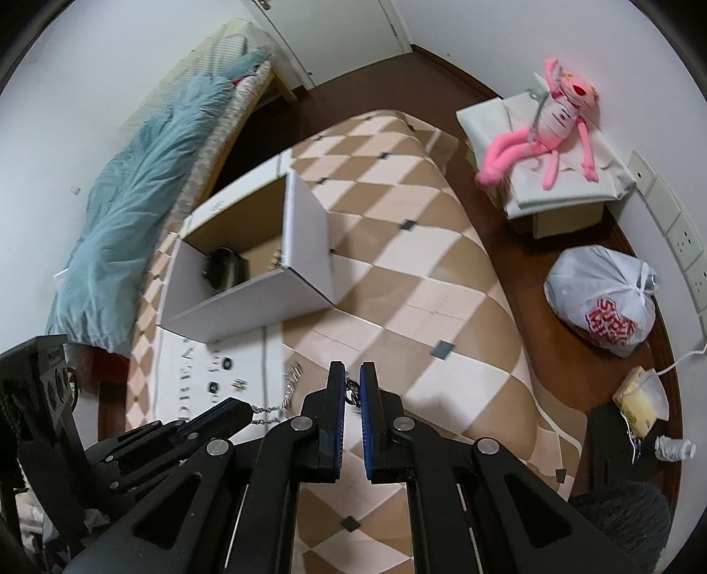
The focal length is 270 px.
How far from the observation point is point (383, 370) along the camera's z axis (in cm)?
19.3

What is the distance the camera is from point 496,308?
17.2 centimetres

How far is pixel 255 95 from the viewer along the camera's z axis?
1.05 m

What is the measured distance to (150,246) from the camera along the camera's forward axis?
492 millimetres

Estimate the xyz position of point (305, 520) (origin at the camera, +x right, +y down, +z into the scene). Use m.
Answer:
(-0.037, 0.176, 0.164)

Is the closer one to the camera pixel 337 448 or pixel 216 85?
pixel 337 448

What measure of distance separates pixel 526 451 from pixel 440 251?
6.40 inches

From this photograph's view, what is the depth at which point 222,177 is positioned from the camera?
1506mm

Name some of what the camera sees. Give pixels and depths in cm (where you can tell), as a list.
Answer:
- checkered brown cloth (397, 274): 22.0 cm
- teal blanket (132, 190): 48.3 cm
- thin crystal chain (289, 388)
- pink plush toy (552, 128): 40.6 cm
- white plastic bag (605, 300)

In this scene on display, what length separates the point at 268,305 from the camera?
21.9 cm

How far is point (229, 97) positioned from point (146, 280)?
3.196 feet

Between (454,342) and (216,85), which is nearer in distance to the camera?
(454,342)

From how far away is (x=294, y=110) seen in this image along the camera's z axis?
1.58 m

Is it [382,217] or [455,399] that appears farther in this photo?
[382,217]

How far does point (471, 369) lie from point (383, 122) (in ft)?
1.11

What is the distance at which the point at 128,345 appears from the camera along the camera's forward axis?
0.39 metres

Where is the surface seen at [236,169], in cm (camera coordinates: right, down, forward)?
(-72.1, -82.2, 146.4)

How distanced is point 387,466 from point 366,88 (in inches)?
74.21
